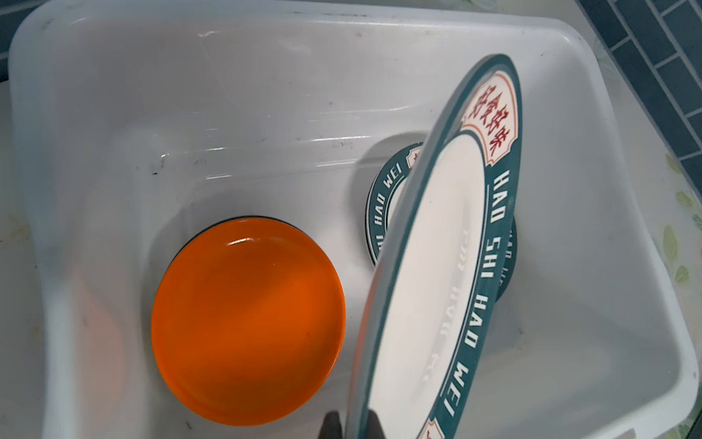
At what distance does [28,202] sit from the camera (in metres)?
0.16

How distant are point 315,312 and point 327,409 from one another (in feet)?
0.28

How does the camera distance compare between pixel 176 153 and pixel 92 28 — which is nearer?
pixel 92 28

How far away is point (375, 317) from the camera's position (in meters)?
0.08

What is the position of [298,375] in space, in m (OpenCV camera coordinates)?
(-0.044, 0.121, 0.294)

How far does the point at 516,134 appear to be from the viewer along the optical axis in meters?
0.19

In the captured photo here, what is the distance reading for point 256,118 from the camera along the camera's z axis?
0.32m

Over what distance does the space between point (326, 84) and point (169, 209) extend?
0.17m

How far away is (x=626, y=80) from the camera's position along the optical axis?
0.64m

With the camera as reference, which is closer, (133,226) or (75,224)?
(75,224)

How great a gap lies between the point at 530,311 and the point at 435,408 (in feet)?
0.89

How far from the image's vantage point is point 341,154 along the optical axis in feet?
1.24

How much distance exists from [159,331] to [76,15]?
19.4 centimetres

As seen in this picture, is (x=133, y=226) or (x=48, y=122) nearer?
(x=48, y=122)

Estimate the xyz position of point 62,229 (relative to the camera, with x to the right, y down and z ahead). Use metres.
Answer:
(-0.138, 0.004, 0.169)

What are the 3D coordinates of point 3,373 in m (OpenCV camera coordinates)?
(-0.257, 0.106, 0.258)

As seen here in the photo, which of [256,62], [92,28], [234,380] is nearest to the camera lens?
[92,28]

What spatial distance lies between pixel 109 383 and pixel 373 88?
0.918ft

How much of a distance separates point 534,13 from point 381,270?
60.9 centimetres

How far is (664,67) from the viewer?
596 millimetres

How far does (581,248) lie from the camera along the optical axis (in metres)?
0.34

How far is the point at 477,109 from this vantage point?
14.4 centimetres

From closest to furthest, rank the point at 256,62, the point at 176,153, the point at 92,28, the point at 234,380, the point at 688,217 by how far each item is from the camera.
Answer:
the point at 92,28, the point at 256,62, the point at 234,380, the point at 176,153, the point at 688,217
